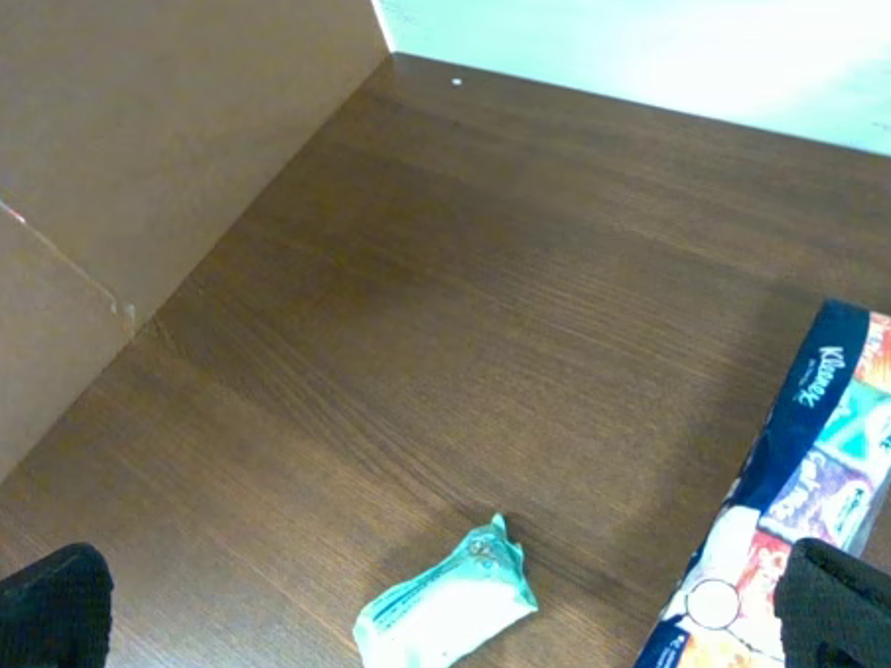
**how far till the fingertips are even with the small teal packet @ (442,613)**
~7.6in.

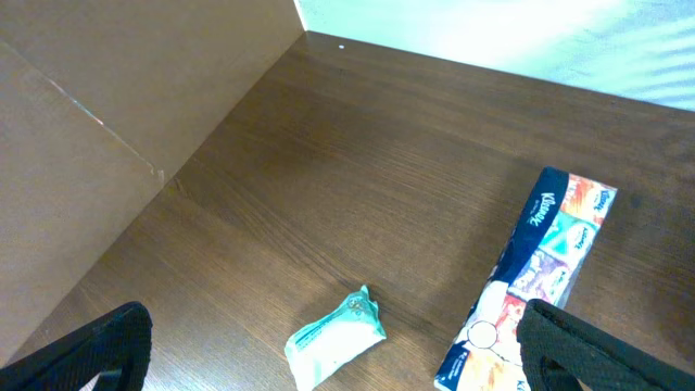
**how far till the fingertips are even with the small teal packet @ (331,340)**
~7.6in.

